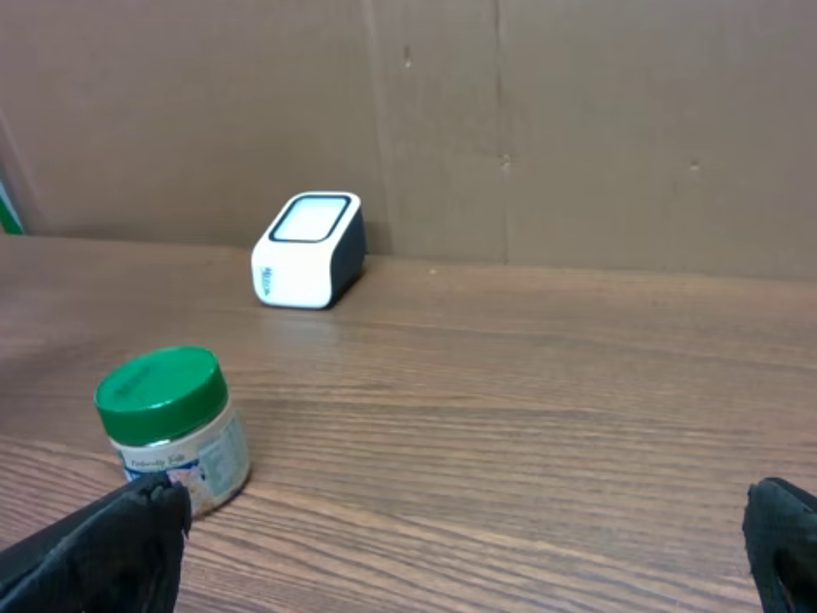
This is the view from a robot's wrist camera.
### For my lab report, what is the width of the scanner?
11.6 centimetres.

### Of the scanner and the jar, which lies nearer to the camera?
The jar.

